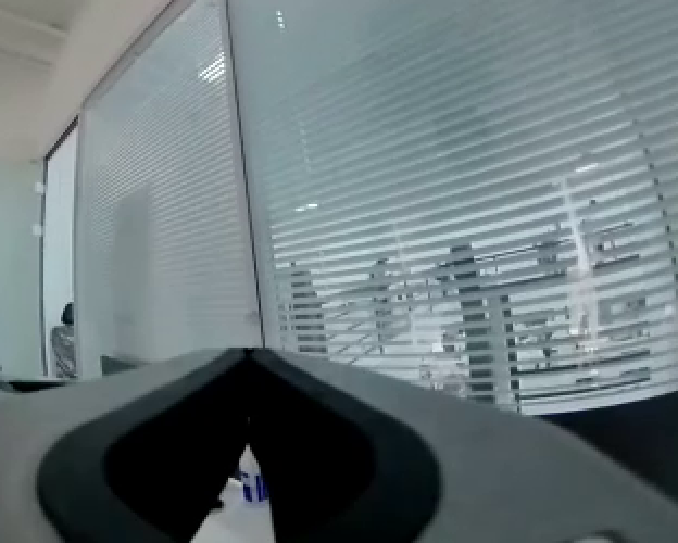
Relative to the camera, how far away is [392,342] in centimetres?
57.1

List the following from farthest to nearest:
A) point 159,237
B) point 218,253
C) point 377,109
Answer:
1. point 159,237
2. point 218,253
3. point 377,109

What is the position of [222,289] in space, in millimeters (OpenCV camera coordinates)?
(-267, 51, 748)

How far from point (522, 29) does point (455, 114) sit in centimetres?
17.4

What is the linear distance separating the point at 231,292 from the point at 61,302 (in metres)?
1.521

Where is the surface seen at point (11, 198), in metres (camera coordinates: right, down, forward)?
(-2.071, -0.345, 1.421)

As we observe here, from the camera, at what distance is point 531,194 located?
0.447 m

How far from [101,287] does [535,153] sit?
135.4cm

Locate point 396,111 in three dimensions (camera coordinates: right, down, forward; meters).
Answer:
(0.108, -0.263, 0.523)

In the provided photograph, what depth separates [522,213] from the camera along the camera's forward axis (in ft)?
1.499

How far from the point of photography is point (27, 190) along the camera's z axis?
4.914 ft

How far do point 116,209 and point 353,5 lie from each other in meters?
1.021

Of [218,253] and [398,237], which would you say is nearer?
[398,237]

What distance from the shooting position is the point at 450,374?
526 millimetres

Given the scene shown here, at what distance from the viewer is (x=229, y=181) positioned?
0.719 metres

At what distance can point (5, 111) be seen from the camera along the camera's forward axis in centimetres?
131.0

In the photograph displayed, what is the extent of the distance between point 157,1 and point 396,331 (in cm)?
136.5

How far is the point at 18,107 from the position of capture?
1382 millimetres

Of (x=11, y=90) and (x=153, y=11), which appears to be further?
(x=11, y=90)

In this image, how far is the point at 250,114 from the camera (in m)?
0.671

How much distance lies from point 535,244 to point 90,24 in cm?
224.5

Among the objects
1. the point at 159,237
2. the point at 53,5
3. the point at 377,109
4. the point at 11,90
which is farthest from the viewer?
the point at 11,90

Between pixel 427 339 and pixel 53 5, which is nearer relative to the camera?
pixel 427 339
